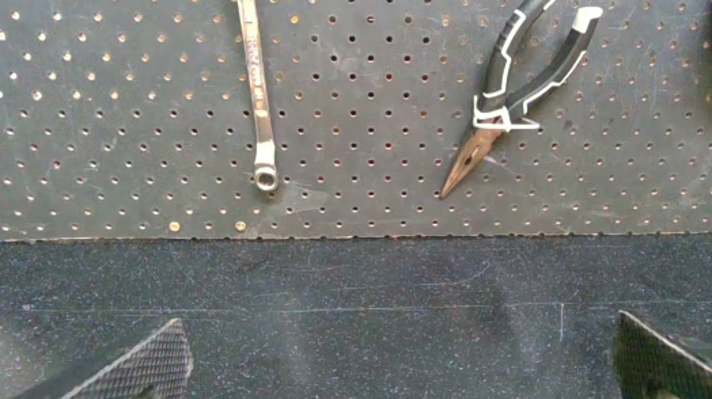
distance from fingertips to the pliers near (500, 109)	246 mm
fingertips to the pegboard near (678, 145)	343 mm
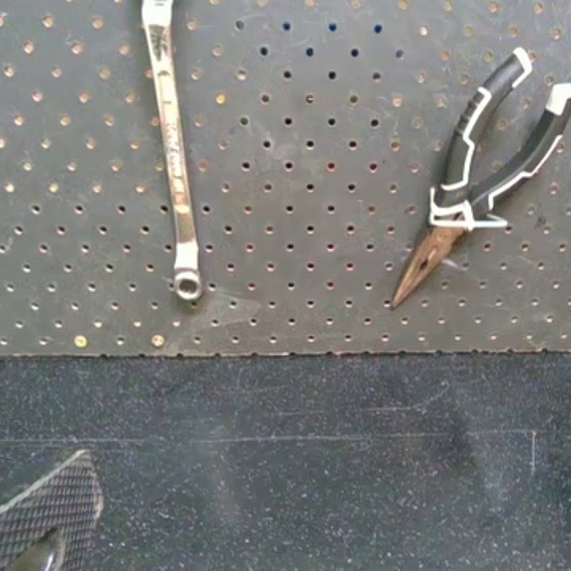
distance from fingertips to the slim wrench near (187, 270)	250 mm
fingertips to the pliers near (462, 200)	245 mm
